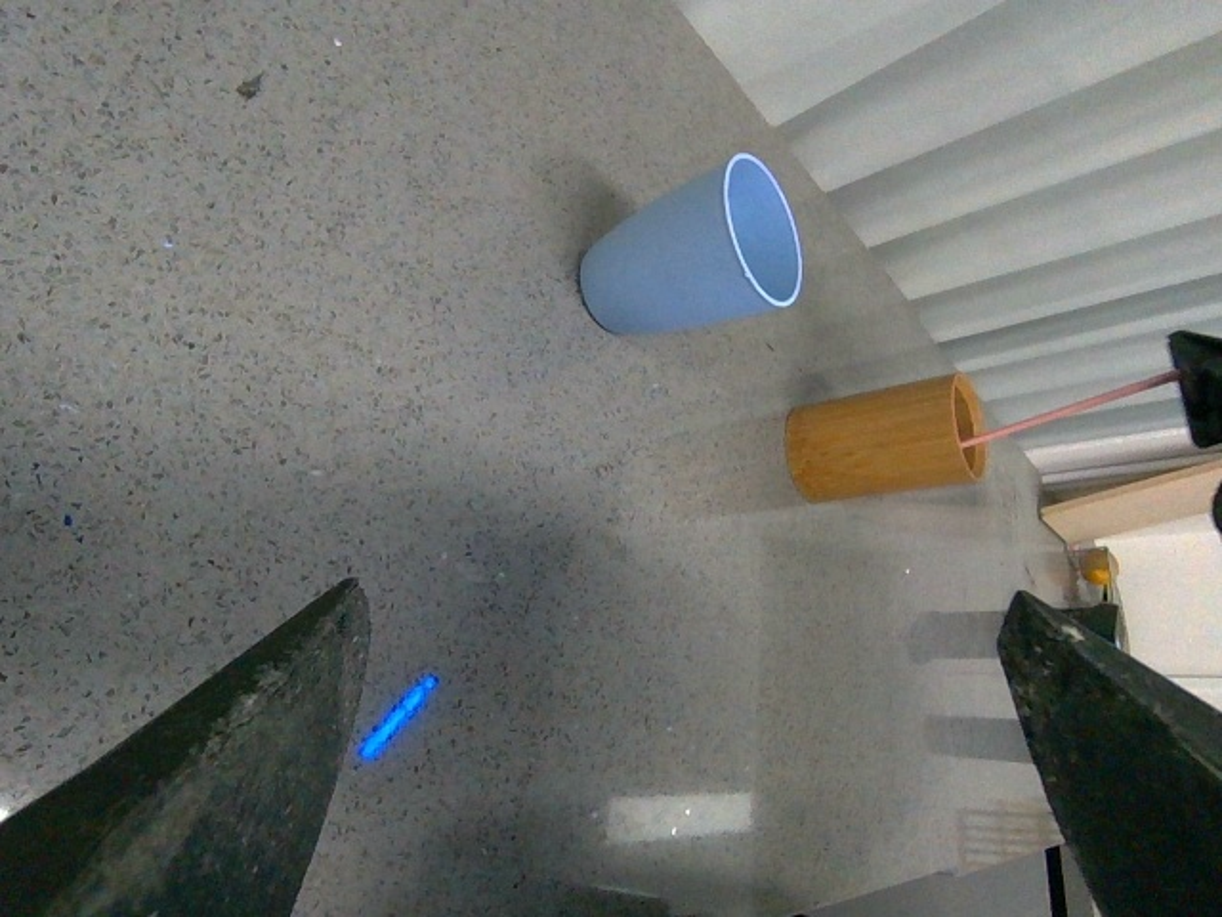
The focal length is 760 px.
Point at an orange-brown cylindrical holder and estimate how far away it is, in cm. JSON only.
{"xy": [888, 440], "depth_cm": 53.8}
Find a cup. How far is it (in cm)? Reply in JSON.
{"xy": [711, 256], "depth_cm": 35.9}
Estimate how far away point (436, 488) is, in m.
0.322
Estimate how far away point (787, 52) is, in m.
0.608
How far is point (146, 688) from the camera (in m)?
0.225
